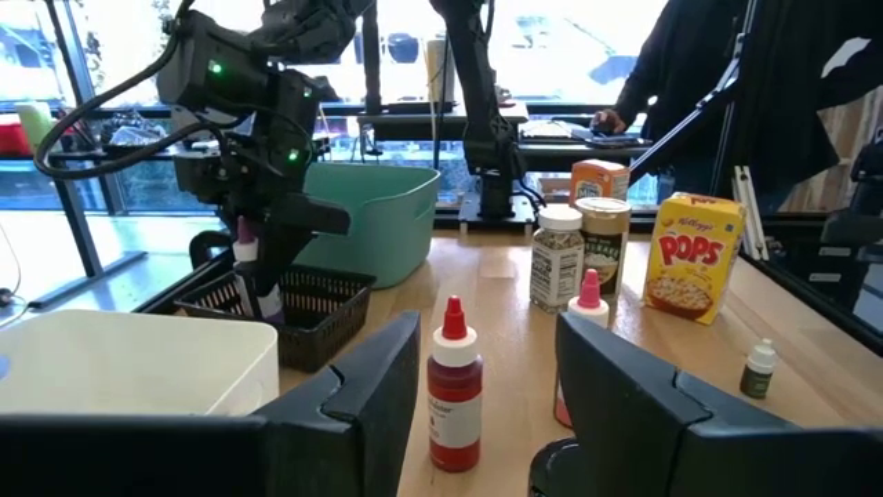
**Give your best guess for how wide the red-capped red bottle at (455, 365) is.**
~32 mm

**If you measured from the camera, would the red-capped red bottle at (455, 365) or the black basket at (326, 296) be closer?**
the red-capped red bottle

